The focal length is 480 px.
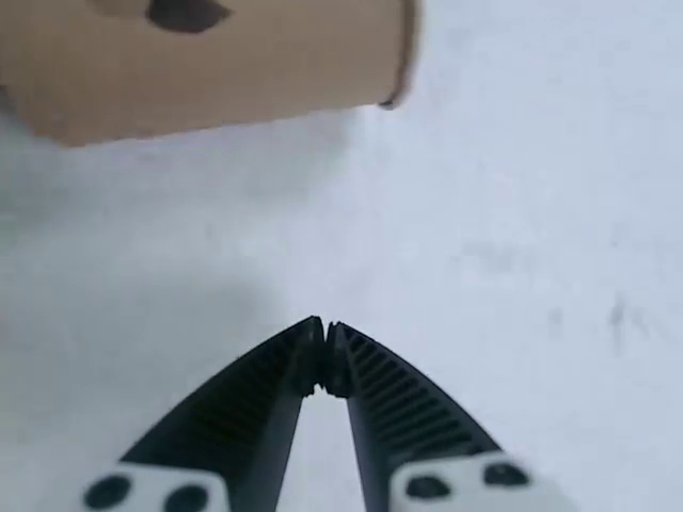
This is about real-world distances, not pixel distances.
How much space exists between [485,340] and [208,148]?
4.71 inches

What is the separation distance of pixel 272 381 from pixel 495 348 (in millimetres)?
104

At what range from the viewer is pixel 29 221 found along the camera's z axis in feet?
0.48

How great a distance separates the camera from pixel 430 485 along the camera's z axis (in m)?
0.08

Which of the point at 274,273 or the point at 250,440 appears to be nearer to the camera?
the point at 250,440

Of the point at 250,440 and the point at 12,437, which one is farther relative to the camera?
the point at 12,437

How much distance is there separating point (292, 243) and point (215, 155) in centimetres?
3.9

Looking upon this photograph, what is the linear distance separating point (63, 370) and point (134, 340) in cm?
2.2

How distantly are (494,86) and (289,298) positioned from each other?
10.9 cm

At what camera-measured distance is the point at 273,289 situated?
0.16 metres

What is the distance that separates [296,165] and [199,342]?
6.7cm

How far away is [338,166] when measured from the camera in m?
0.17

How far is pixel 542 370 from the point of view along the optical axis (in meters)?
0.18

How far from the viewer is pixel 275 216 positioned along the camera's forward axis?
0.17 metres

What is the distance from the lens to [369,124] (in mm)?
172

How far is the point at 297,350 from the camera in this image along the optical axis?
11.7cm

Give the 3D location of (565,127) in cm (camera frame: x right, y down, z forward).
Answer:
(8.2, -5.0, 18.5)

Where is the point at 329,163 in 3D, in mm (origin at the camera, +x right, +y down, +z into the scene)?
(-8, -33, 170)

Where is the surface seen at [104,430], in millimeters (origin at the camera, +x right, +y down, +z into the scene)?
(-77, 54, 150)

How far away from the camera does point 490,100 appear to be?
181mm
